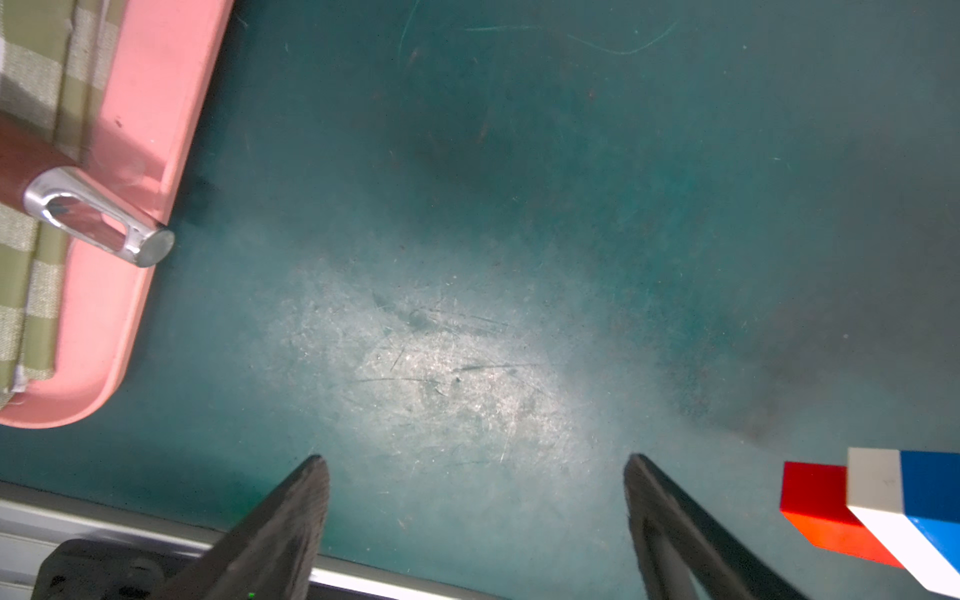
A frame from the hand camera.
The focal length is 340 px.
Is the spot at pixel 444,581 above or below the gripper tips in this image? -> below
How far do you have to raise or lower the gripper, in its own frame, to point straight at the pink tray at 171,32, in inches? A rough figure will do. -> up by 4
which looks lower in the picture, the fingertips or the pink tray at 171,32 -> the fingertips
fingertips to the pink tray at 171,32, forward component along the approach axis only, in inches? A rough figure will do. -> 4
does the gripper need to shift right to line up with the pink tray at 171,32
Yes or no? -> no
